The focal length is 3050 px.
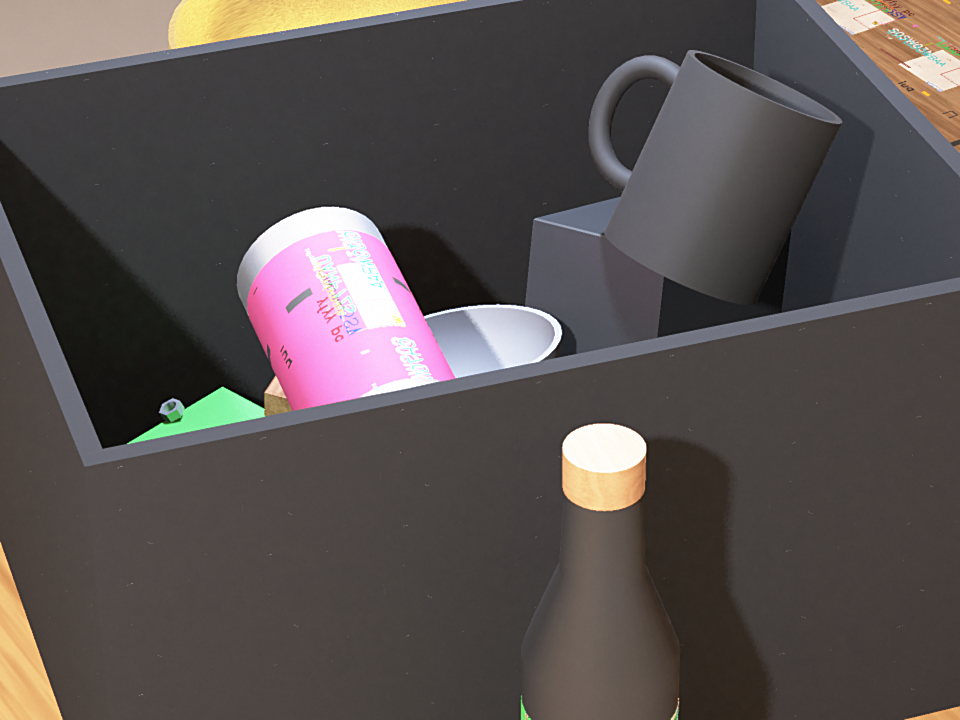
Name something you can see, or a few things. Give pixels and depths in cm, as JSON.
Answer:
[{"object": "bottle", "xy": [601, 597], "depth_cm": 111.6}]

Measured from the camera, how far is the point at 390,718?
1225 mm

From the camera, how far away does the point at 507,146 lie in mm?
1452

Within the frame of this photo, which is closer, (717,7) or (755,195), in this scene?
(755,195)

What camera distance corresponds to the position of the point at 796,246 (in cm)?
146.5

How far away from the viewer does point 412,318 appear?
1.281 meters

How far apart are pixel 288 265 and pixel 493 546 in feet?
0.575

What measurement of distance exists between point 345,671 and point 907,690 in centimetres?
26.3

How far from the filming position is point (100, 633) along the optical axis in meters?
1.155

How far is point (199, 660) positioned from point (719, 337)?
23.6 centimetres

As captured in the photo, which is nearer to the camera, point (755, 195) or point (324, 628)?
point (324, 628)

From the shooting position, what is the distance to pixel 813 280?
145.3cm

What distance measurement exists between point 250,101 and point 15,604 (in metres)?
0.254

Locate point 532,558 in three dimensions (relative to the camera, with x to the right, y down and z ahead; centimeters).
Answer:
(2.1, 7.8, 120.5)

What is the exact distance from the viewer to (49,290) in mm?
1411

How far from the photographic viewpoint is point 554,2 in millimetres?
1417

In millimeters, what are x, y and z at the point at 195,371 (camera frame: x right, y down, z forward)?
(-136, 6, 1462)
